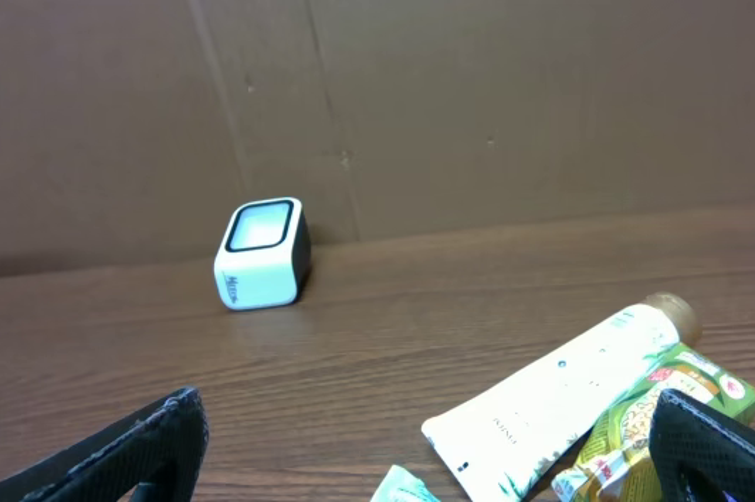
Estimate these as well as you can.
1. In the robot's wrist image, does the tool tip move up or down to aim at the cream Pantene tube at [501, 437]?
down
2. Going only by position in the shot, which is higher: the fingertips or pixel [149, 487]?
the fingertips
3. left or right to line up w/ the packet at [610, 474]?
right
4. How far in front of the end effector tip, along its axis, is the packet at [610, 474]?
approx. 0.088 m
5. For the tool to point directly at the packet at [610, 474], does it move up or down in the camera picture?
down
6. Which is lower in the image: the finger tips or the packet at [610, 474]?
the packet at [610, 474]
